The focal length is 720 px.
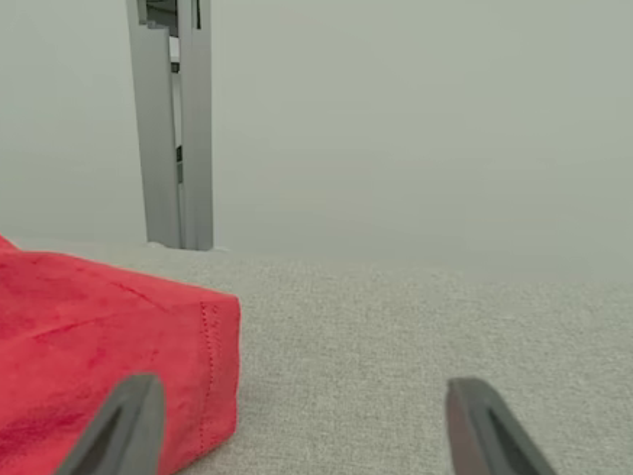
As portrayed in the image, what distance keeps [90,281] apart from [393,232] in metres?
0.546

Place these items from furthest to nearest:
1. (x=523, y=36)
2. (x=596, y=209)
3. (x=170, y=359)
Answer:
1. (x=596, y=209)
2. (x=523, y=36)
3. (x=170, y=359)

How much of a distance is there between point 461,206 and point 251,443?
1.730 ft

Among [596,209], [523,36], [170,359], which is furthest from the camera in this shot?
[596,209]

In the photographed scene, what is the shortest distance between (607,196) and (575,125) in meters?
0.084

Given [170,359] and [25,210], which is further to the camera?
[25,210]

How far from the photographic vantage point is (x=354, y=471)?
0.274 metres

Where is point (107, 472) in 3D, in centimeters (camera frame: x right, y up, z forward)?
(-2.6, -2.9, 8.4)

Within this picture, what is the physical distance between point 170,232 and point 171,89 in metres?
0.154

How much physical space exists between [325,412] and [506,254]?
0.519m

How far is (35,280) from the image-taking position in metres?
0.255

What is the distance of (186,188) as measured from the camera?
77.2cm

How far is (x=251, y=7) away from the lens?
0.704 m

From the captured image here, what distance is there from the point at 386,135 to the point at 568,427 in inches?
18.55

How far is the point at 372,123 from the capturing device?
0.739 meters

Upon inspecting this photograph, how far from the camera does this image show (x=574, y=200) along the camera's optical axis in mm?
760

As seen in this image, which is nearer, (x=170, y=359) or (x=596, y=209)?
(x=170, y=359)

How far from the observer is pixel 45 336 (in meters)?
0.246

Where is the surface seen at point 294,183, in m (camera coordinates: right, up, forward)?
(-0.023, 0.055, 0.764)

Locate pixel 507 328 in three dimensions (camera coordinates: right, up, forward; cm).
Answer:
(10.6, -5.1, 39.8)

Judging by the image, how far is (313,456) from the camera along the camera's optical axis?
0.915ft

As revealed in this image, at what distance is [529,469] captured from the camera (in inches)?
3.36

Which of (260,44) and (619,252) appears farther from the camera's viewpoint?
(619,252)
